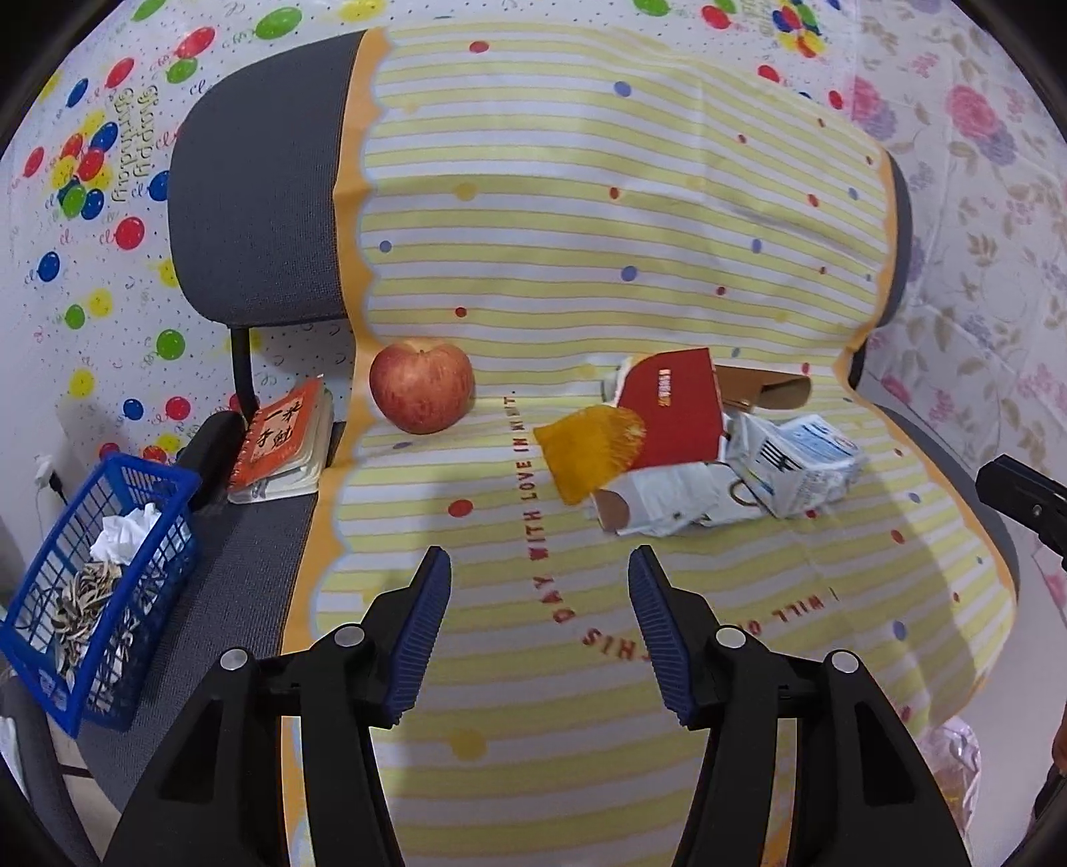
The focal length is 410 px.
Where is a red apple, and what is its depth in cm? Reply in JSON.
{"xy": [420, 383], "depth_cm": 27.0}
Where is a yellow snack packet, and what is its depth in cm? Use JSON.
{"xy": [591, 447], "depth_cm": 26.5}
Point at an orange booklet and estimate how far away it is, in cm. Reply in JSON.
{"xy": [275, 447], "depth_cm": 25.0}
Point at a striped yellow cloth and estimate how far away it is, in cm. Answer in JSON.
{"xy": [553, 200], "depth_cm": 25.9}
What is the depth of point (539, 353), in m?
0.338
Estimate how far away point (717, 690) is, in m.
0.062
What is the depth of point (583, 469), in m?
0.255
